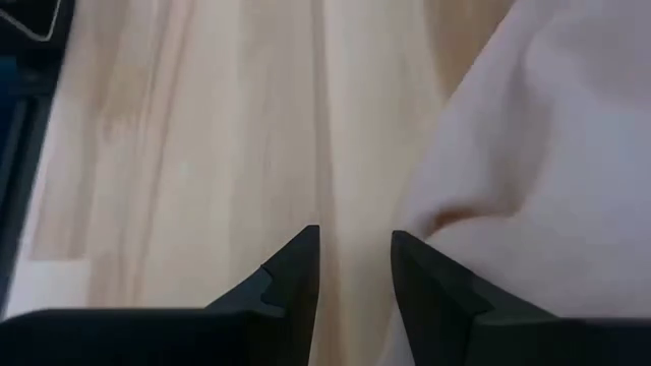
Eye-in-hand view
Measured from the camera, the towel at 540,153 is 11.7 cm away.
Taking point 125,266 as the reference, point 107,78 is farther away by 2.8 cm.
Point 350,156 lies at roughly 12.9 cm from the camera.
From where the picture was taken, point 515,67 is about 12.7 cm away.
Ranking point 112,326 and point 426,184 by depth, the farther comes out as point 426,184.
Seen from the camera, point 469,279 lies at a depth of 7.2 cm.
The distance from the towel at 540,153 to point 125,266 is 16.3 cm.
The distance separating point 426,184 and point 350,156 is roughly 3.1 cm.
